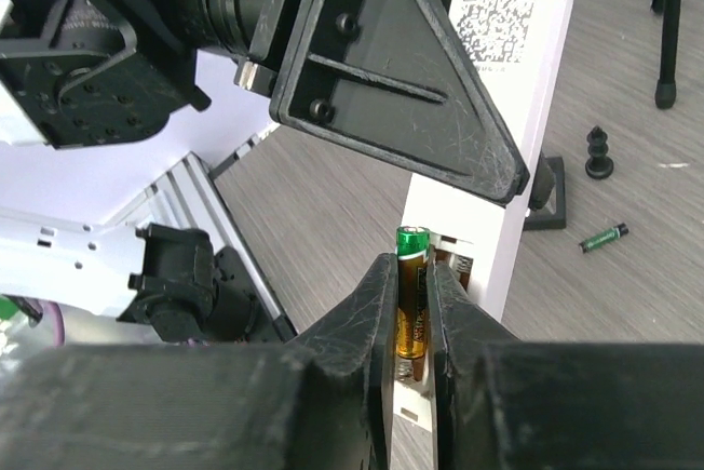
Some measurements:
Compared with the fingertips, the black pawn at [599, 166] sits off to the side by 0.167 m right.
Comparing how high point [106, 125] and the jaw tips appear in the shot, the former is higher.
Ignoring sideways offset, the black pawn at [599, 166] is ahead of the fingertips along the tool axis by 0.231 m.
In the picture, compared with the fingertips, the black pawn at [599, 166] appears higher.
